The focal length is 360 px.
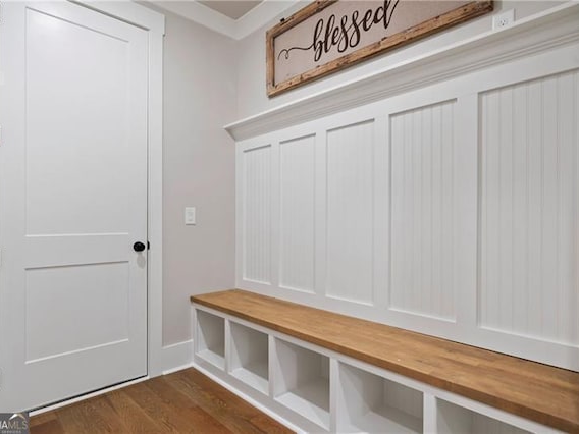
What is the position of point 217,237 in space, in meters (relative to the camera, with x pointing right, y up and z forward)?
(-0.54, -0.16, 2.72)

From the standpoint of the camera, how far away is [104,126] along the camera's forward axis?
2171mm

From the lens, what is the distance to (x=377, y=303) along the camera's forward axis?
6.11 ft

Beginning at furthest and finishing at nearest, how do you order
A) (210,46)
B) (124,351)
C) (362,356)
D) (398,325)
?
(210,46)
(124,351)
(398,325)
(362,356)

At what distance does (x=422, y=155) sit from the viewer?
1699mm

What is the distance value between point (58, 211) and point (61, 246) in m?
0.19

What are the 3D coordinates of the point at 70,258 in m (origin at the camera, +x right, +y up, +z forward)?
(-1.24, -0.23, 2.05)

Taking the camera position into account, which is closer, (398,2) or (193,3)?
(398,2)

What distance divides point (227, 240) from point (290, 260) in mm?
638

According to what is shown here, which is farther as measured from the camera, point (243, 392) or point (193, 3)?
point (193, 3)

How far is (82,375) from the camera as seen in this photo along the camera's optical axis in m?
2.08

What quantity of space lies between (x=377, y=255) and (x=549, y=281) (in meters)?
0.74

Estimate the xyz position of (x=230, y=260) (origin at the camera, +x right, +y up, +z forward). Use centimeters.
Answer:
(-46, -34, 280)

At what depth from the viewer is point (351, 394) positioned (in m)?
1.62

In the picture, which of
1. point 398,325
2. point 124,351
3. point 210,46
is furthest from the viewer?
point 210,46

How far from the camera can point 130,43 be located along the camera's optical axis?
2.28 m

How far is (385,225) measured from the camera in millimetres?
1827

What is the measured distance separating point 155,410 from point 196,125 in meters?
1.83

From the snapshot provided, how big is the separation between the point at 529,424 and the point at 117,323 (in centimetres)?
212

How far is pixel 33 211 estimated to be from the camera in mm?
1930

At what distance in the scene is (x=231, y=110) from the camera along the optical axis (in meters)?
2.84

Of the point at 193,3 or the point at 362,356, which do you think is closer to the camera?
the point at 362,356

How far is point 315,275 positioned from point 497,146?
1.20 meters
